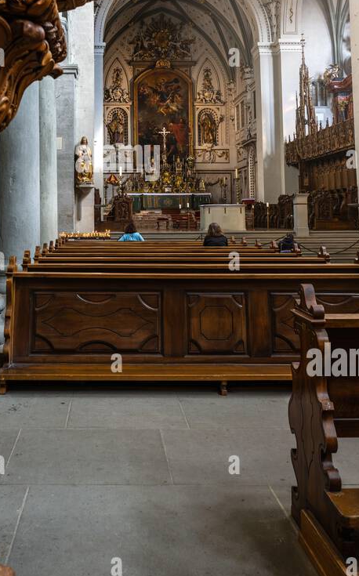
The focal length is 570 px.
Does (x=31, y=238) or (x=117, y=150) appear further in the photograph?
(x=117, y=150)

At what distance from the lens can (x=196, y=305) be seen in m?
4.23

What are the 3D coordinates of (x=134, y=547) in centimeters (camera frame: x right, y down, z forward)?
(-16, 87, 209)

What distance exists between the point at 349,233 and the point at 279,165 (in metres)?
7.57

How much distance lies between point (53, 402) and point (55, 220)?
555 centimetres

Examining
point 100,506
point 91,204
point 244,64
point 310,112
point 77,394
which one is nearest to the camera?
point 100,506

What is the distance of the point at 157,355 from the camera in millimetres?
4215

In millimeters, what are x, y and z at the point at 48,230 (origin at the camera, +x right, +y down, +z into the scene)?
(-1994, -878, 8499)

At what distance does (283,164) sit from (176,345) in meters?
17.8

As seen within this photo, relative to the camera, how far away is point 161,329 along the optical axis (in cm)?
420

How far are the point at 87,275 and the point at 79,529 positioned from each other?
2078 mm

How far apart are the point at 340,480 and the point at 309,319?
0.58m

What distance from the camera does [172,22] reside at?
26963 mm

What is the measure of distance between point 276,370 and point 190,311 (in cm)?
71

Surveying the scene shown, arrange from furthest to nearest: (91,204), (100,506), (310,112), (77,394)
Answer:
(310,112) → (91,204) → (77,394) → (100,506)

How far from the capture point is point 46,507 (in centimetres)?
231

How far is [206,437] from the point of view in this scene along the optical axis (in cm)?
316

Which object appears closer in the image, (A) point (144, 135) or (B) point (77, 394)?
(B) point (77, 394)

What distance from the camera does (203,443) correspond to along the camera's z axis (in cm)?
307

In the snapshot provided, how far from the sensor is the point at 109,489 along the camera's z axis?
2498 millimetres

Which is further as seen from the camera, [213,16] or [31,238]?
[213,16]

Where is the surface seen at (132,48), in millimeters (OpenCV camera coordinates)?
(-2309, -12164, 27293)

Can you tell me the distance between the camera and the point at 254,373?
13.4 feet
